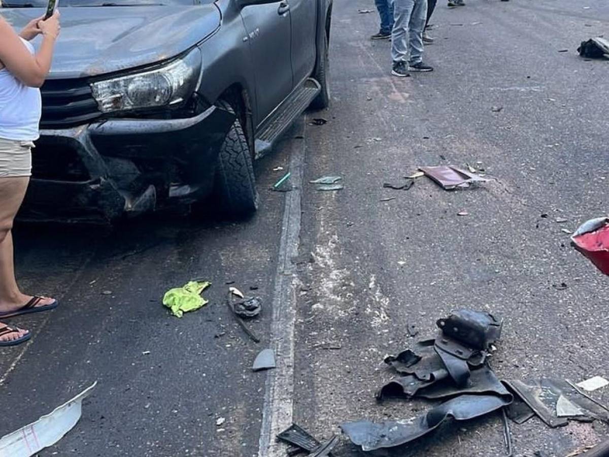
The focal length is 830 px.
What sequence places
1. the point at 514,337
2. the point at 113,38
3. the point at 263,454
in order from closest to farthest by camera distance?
the point at 263,454 → the point at 514,337 → the point at 113,38

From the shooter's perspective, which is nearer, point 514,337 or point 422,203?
point 514,337

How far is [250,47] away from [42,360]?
90.6 inches

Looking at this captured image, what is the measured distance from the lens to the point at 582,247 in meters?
2.21

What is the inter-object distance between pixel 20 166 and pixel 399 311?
1891 millimetres

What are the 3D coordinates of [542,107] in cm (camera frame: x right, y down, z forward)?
(217, -110, 756)

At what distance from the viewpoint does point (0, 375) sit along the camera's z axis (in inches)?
144

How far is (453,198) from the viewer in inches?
215

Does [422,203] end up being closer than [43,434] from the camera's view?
No

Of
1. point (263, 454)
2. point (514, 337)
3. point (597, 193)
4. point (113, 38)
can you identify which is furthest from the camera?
point (597, 193)

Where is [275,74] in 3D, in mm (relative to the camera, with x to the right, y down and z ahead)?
(-198, -1044, 5645)

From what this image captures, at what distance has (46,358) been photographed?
3.75 m

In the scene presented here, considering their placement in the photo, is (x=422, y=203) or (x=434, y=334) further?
(x=422, y=203)

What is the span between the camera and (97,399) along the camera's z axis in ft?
11.2

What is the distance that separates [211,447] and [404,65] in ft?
22.3

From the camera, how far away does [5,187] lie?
3814 mm

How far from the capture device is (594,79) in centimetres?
862

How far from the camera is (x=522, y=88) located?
8.36m

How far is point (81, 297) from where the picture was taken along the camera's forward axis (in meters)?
4.31

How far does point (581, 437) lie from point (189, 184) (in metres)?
2.37

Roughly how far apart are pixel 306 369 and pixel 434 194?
2324mm

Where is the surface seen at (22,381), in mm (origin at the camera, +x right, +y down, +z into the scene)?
(-1219, 661, 3584)

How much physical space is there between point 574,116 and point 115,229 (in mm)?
4201
